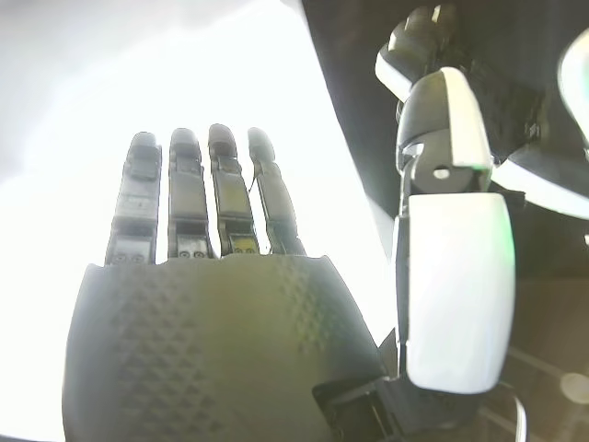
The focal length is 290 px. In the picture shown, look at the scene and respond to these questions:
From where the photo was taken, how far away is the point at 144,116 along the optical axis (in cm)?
29.4

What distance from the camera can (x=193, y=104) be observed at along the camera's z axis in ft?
1.04

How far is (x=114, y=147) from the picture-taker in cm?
28.6
